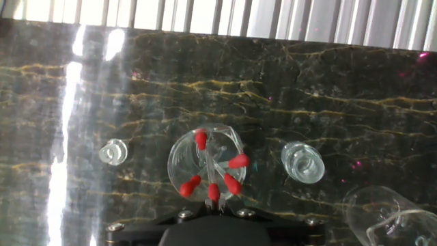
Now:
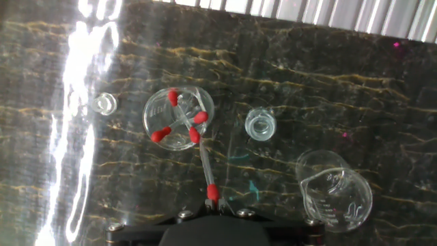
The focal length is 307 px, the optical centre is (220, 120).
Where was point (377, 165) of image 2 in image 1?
[435, 197]
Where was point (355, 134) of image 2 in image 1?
[408, 165]
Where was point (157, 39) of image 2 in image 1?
[171, 74]
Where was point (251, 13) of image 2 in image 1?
[276, 37]
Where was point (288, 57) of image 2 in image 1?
[323, 83]
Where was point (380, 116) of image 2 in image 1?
[434, 141]
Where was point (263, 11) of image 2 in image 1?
[290, 34]
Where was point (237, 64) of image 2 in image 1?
[264, 95]
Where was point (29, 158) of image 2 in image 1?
[26, 223]
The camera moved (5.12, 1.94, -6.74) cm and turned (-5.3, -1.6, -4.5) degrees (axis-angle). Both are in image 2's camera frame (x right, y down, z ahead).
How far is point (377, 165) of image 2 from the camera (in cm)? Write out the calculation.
Match in image 1: (435, 197)
Lens distortion: small
Without the rotation = (435, 197) rotated by (5.3, 1.6, 4.5) degrees = (438, 185)
Parallax in x = 438 − 377 = 61 px
Pixels from centre = 438 − 220 = 218 px
Depth = (focal length × move right − pixels from centre × move ahead) / parallax = (307 × 5.12 − 218 × (-6.74)) / 61 = (1571.84 − (-1469.32)) / 61 = 3041.16 / 61 = 49.9 cm
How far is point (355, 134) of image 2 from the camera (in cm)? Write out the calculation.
Match in image 1: (408, 165)
Lens distortion: small
Without the rotation = (408, 165) rotated by (5.3, 1.6, 4.5) degrees = (415, 152)
Parallax in x = 415 − 355 = 60 px
Pixels from centre = 415 − 220 = 195 px
Depth = (focal length × move right − pixels from centre × move ahead) / parallax = (307 × 5.12 − 195 × (-6.74)) / 60 = (1571.84 − (-1314.3)) / 60 = 2886.14 / 60 = 48.1 cm
